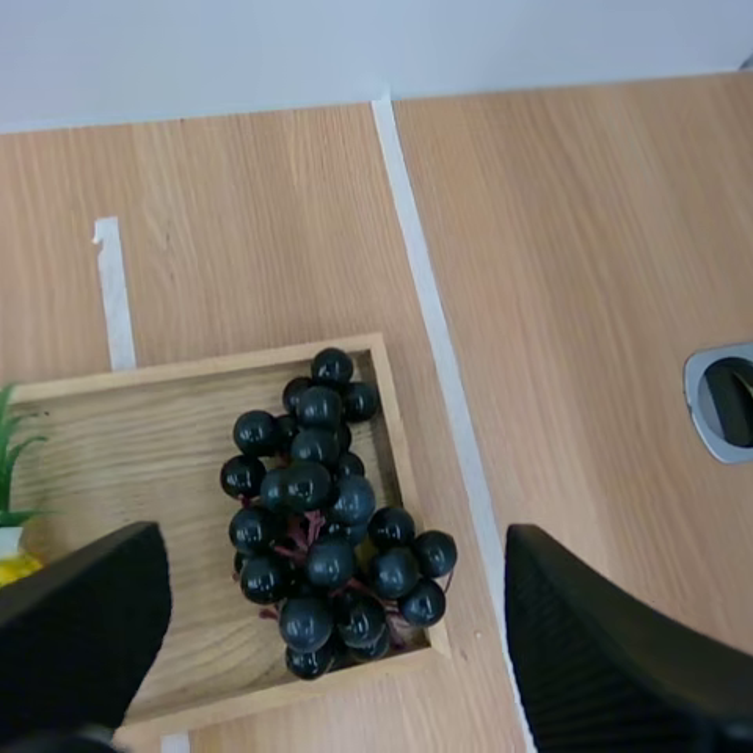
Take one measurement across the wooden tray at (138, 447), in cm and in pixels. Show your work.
True span ≈ 15.9 cm
Edge pixels: (186, 364), (260, 709)
Span in the image = √((260 - 186)² + (709 - 364)²) = 353 px
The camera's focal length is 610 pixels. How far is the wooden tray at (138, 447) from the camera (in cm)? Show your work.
Depth = focal length · true span / span in the image = 610 · 15.9 / 353 = 27.5 cm
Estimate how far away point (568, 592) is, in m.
0.083
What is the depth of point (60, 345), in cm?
30.7
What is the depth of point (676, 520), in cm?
33.8
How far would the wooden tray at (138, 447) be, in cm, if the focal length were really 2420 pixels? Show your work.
Depth = focal length · true span / span in the image = 2420 · 15.9 / 353 = 109.0 cm
